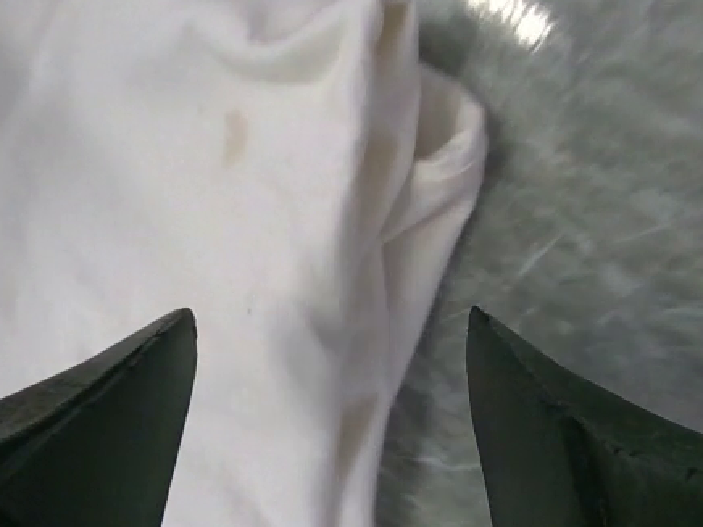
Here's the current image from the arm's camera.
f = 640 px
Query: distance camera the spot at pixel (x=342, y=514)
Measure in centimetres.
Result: About 19.5 cm.
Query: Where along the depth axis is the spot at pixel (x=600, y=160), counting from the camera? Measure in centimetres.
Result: About 16.3 cm.
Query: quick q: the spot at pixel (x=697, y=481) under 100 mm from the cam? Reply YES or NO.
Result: YES.
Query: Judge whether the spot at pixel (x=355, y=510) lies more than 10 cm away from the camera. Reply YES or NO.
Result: YES.
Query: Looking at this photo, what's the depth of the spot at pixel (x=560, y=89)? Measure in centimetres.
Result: About 16.2 cm.
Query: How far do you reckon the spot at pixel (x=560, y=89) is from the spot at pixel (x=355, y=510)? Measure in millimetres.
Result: About 135 mm.
